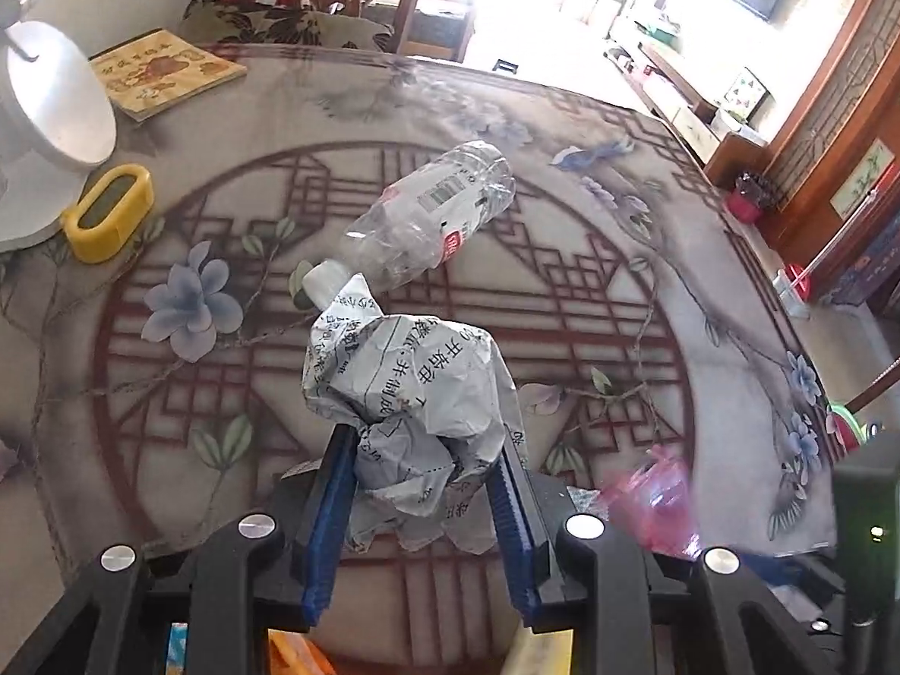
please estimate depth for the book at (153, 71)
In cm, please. Its depth is about 42.9 centimeters.
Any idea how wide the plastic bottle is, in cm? Probably around 6.0 centimeters.
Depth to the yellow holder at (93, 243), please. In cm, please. Its depth is about 26.0 centimeters.
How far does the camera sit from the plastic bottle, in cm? Looks like 29.7 centimeters.
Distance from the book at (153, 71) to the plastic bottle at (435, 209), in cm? Just about 42.1 centimeters.
